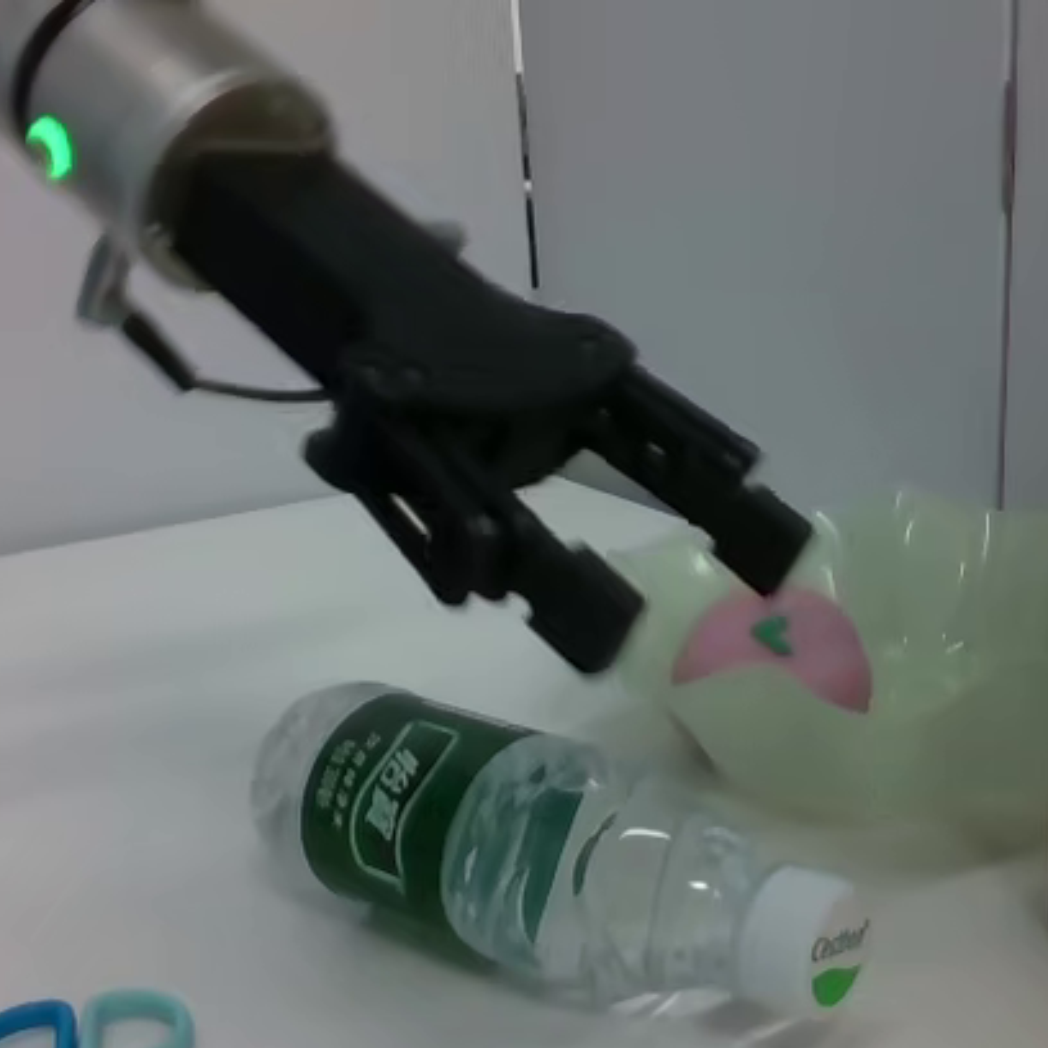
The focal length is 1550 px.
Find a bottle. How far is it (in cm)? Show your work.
Position in the image: (545, 859)
Edge pixels: (514, 973), (602, 754)
Apparent size = √((602 − 514)² + (973 − 754)²) = 236 px
Real size ≈ 5.7 cm
Distance = focal length × real size ÷ apparent size = 1550 × 5.7 ÷ 236 = 37.4 cm
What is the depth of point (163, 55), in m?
0.365
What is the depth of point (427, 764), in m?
0.391
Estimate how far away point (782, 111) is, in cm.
69.2
